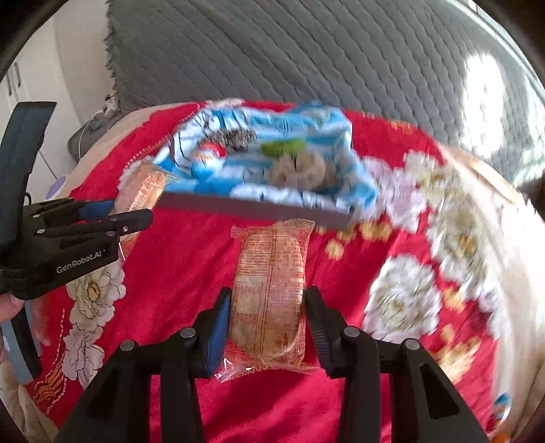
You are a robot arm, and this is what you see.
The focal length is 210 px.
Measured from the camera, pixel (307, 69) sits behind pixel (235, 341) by 37 centimeters.
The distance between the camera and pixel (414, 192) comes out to 26 centimeters.
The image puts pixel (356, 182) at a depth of 21 centimeters.
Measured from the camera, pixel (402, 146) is 33 centimeters away.
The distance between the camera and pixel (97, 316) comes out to 20 centimeters.
